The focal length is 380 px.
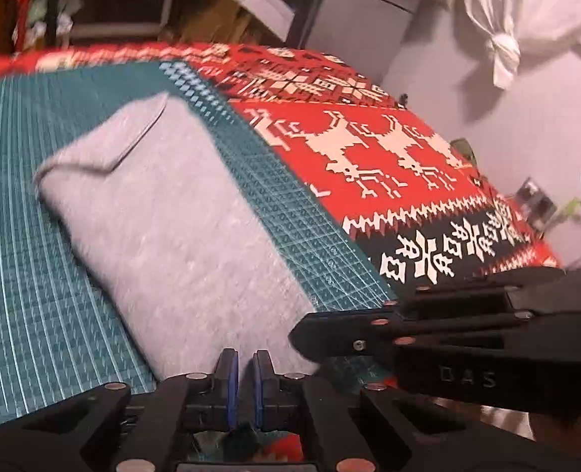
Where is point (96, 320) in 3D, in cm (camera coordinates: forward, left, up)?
(17.5, 10.2, -4.3)

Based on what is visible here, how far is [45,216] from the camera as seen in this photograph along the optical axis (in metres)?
0.209

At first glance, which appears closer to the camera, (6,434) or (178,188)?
(6,434)

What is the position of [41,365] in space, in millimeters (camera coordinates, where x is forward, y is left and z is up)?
(145, 122, -62)

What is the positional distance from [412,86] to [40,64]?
1609mm

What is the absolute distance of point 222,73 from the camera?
46.0 cm

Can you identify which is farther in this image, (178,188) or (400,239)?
(400,239)

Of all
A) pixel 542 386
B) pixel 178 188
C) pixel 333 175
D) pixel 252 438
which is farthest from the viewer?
pixel 333 175

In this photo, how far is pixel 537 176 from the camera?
4.029 ft

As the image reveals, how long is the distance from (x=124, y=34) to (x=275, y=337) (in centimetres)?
160.8

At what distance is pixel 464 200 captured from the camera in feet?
1.390

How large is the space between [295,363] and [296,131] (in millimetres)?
283

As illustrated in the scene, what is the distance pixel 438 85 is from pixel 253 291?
1.654 metres

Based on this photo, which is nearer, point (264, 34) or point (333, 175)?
point (333, 175)

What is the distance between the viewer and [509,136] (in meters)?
1.296

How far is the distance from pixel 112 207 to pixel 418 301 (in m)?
0.169

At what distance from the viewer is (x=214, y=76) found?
44.7cm

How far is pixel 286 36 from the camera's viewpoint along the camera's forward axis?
1374 mm

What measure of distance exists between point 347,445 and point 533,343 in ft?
0.244

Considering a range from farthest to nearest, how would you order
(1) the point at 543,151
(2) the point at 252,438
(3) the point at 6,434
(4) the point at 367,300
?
(1) the point at 543,151 → (4) the point at 367,300 → (2) the point at 252,438 → (3) the point at 6,434

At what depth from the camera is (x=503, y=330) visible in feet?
0.369

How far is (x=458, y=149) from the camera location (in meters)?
1.373

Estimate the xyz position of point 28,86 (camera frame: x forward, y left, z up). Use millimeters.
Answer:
(317, 283, 178)
